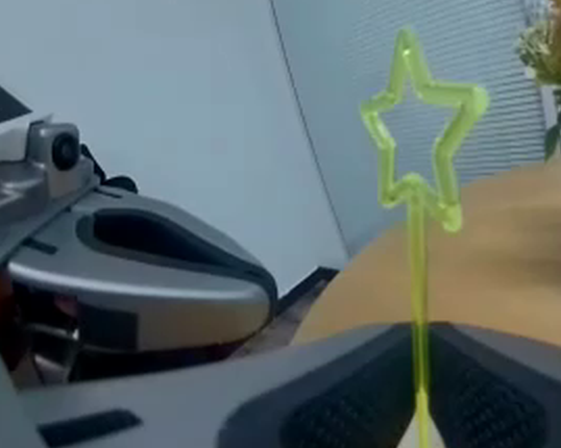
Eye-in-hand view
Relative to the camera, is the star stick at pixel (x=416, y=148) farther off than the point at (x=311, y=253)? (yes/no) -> no
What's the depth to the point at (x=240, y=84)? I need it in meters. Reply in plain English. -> Depth: 1.51 metres.
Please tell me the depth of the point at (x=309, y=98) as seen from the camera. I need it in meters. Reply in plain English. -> Roughly 1.39 metres.
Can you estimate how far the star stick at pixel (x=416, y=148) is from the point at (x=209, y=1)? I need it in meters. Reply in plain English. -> Just about 1.22 metres.
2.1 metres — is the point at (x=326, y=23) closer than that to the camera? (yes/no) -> yes
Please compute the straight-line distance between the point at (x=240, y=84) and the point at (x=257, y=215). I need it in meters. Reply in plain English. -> 0.64 metres or so.
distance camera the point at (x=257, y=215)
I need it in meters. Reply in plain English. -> Depth: 1.63 metres.
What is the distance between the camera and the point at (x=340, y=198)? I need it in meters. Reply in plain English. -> Looks like 1.54 metres.
